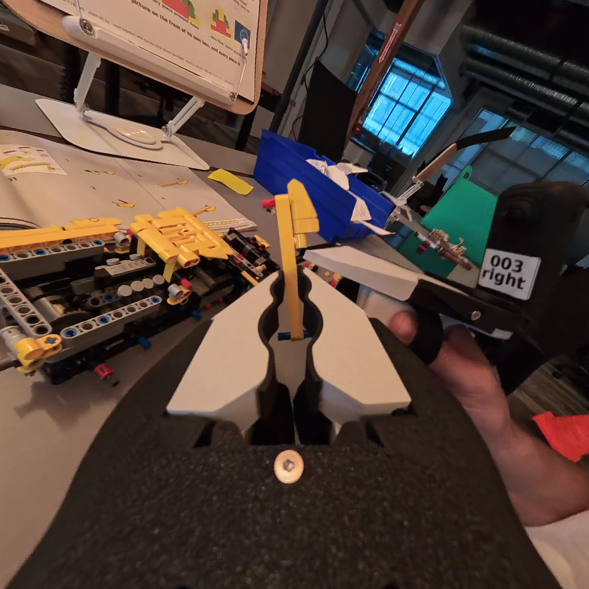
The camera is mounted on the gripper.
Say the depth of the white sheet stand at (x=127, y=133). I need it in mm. 418
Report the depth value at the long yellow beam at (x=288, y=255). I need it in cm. 14.4
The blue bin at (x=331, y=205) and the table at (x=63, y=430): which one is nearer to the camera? table
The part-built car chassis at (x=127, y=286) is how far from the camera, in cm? 17.0
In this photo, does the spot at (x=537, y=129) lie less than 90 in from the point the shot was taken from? nope
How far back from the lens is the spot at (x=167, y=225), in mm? 193
